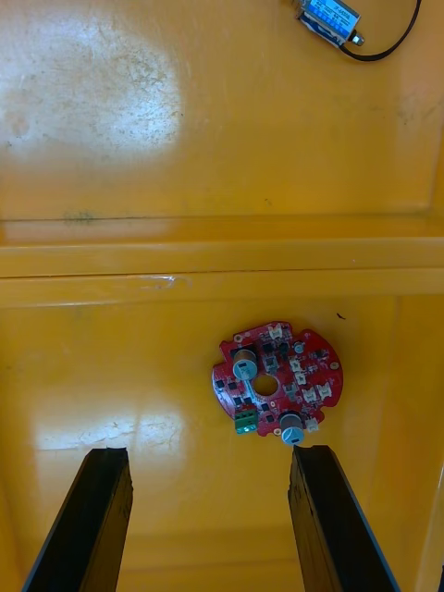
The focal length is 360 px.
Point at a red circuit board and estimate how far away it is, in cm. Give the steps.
Pixel: (305, 373)
Edge pixels: (214, 387), (340, 367)
Span in pixels = sqrt((340 - 214)^2 + (387 - 367)^2) = 128 px
Physical span: about 9.0 cm
Depth = focal length * physical span / span in pixels = 360 * 9.0 / 128 = 25.3 cm
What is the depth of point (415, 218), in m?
0.238
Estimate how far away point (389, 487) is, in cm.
28.0
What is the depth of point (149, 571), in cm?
32.0
